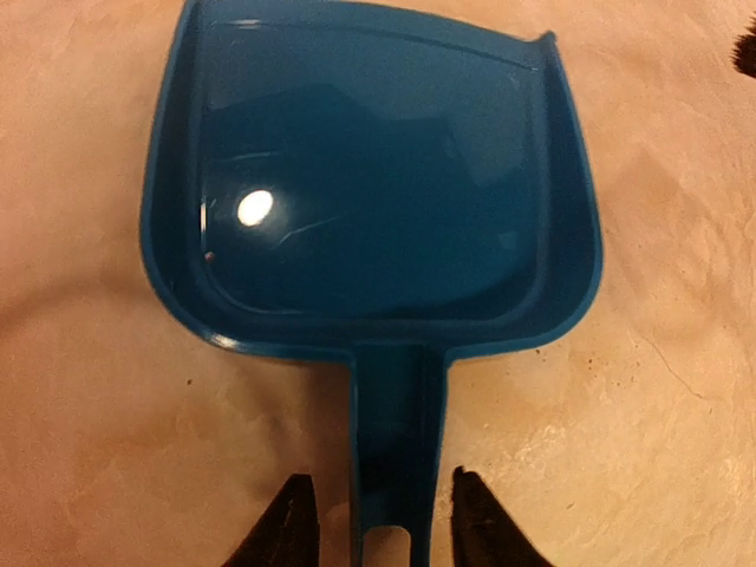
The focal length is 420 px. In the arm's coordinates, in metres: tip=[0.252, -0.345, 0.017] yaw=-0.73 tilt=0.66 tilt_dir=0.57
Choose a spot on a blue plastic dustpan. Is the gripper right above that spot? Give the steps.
Blue plastic dustpan: pixel (369, 189)
Going straight down, the gripper lands at: (384, 490)
Gap right in the picture ≈ -0.002 m
Gap up in the picture ≈ 0.079 m
Picture right, in the arm's axes = (cos(yaw), sin(yaw)) = (cos(-0.73), sin(-0.73)) = (0.745, -0.667)
Picture up, in the arm's axes = (-sin(yaw), cos(yaw)) = (0.667, 0.745)
Move = gap right × picture right + gap up × picture up = -0.002 × (0.745, -0.667) + 0.079 × (0.667, 0.745) = (0.051, 0.060) m
Target = tip + move = (0.252, -0.345) + (0.051, 0.060) = (0.303, -0.285) m
Distance to move = √(0.051² + 0.060²) = 0.079 m
Lined up (within 0.02 m)? 0.079 ≥ 0.02, so no
